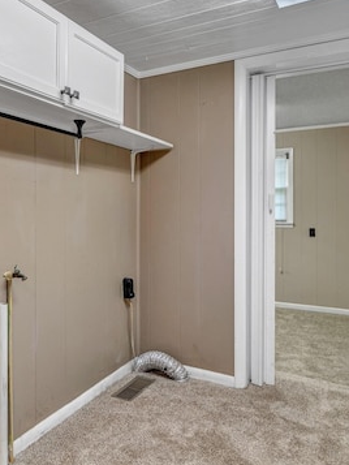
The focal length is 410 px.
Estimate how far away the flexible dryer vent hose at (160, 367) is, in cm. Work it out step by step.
Endpoints: (133, 361), (188, 373)
Actual size ≈ 40.8 cm
Apparent size = √((188 - 133)² + (373 - 361)²) = 56 px
Distance from the camera = focal length · actual size / apparent size = 410 · 40.8 / 56 = 298.7 cm
